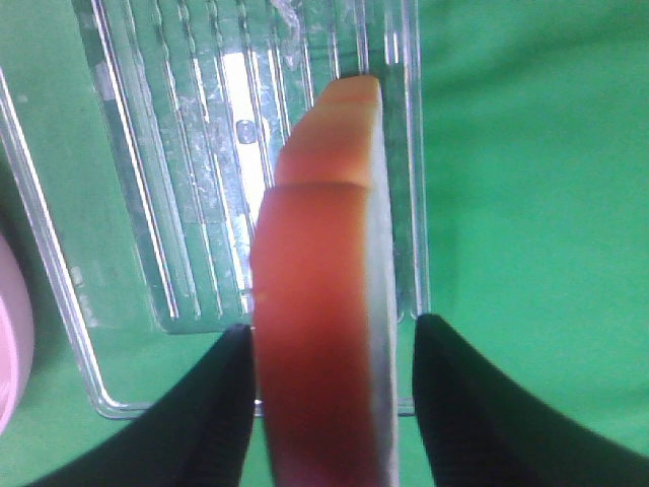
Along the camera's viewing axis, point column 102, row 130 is 21.4 centimeters out.
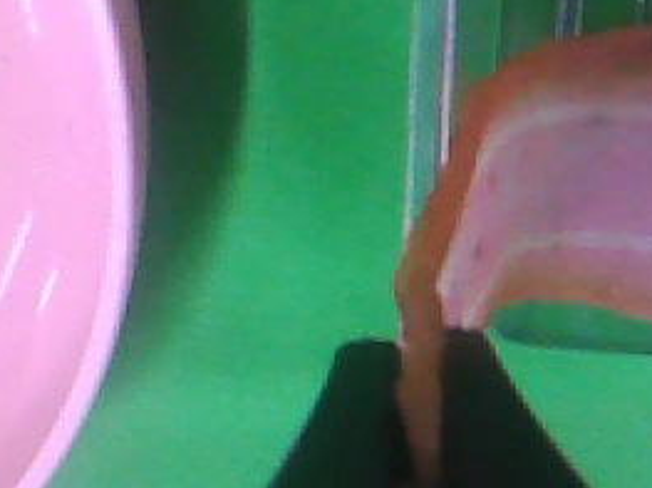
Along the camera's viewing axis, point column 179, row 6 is 18.6 centimeters out.
